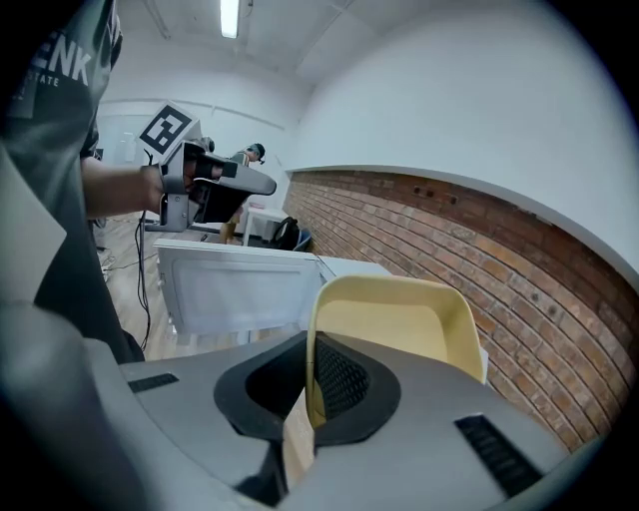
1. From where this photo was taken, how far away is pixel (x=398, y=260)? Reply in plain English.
71.6 centimetres, roughly.
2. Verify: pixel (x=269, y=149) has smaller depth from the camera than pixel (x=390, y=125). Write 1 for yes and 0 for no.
0
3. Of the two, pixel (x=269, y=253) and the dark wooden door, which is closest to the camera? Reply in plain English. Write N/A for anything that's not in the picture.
N/A
